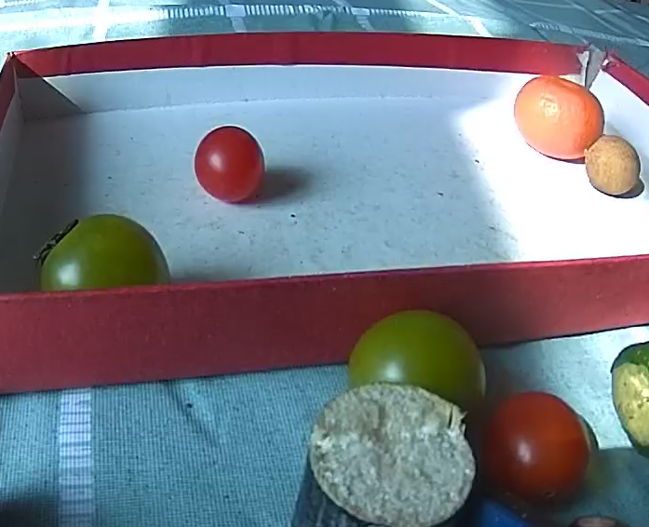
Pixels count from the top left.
depth of the surface at (74, 515)
Use mm. 142
camera distance: the surface at (111, 442) less than the surface at (590, 242)? True or false? True
From where this photo was taken, how far away is the surface at (263, 249)? Use mm. 231
I want to know how far the surface at (321, 134) is from the camera. Use mm. 307
Determine the distance from the surface at (74, 515) to the surface at (321, 134). Use mm. 208
The surface at (323, 209) — depth? Use mm. 256
